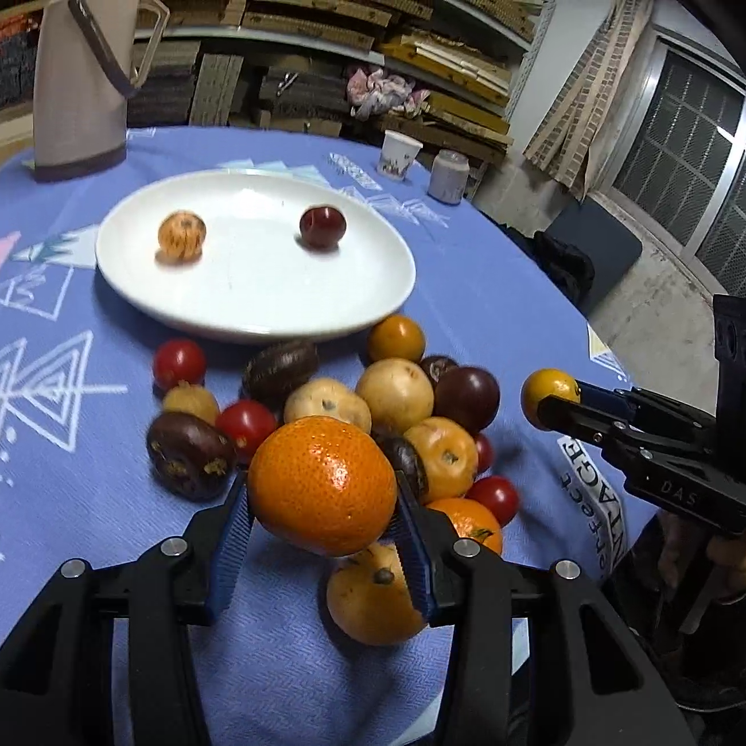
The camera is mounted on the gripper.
Input: Imagine someone sliding the paper cup over to the white oval plate at (255, 286). Right or left, in the image?
Output: left
Input: The large orange at (321, 485) is staying where it is; to get the paper cup there, must it go farther from the camera or closer to it?
Output: closer
Input: Image-space vertical direction needed to move the white oval plate at (255, 286) onto the paper cup: up or down?
Output: up
Input: Is a gripper opening of 30 millimeters wide enough to fit around the large orange at (321, 485)?
Output: no
Input: In this wrist-camera image, is the large orange at (321, 485) closer to the camera than the white oval plate at (255, 286) or farther from it?
Output: closer
Input: In the image, going from the large orange at (321, 485) to the paper cup, is the direction up or down?
Output: up
